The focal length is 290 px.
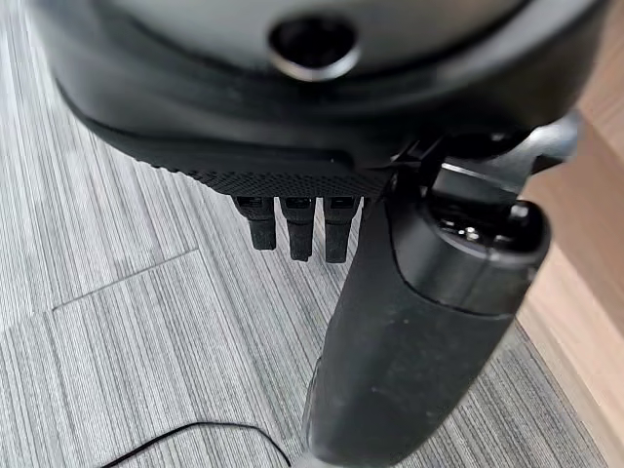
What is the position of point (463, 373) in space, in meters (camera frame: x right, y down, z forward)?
(0.034, 0.032, 0.073)

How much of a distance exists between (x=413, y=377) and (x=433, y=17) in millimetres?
76

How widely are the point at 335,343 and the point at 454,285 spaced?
1.69 inches

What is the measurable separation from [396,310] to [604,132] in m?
0.44

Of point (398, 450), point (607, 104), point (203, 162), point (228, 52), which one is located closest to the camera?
point (228, 52)

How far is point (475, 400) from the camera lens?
1.140 ft

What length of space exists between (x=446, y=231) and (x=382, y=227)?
0.048 ft

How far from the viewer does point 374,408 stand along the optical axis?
84 mm

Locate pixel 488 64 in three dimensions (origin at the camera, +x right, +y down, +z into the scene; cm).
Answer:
(2.7, -2.9, 4.8)

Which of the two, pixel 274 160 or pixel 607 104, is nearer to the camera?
pixel 274 160

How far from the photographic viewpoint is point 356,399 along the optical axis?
85mm

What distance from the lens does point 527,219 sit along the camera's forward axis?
0.06 meters

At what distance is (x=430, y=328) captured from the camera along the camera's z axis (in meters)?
0.07

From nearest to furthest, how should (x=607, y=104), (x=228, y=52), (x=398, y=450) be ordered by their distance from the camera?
(x=228, y=52)
(x=398, y=450)
(x=607, y=104)

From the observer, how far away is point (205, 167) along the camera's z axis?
2.80 inches

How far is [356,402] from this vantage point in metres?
0.09

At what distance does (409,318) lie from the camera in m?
0.07

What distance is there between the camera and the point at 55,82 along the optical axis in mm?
480

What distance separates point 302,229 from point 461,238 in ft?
0.30

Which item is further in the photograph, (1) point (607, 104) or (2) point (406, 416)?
(1) point (607, 104)

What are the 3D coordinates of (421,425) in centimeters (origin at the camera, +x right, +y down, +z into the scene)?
(2.8, 5.2, 8.5)

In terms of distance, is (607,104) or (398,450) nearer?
(398,450)
